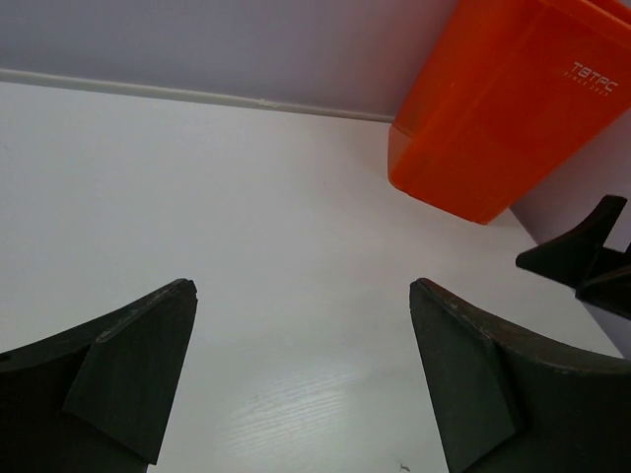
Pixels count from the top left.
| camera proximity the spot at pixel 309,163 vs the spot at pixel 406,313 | the spot at pixel 406,313 |
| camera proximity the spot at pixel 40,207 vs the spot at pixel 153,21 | the spot at pixel 40,207 |
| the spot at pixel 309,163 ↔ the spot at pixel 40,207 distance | 400 millimetres |
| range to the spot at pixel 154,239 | 474 millimetres |
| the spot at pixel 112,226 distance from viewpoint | 464 millimetres |
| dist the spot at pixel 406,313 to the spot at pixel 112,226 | 407 millimetres |
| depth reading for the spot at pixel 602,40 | 491 millimetres |
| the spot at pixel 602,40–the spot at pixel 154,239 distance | 623 millimetres |
